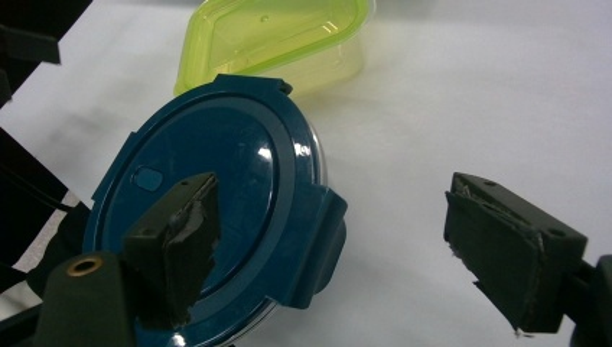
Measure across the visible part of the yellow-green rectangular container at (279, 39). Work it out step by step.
Actual size ≈ 14.7 cm
Opposite edges: (182, 48), (361, 48)
Size in the image = 361 - 182 = 179 px
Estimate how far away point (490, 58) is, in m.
0.20
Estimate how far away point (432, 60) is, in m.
0.22
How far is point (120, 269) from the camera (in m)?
0.06
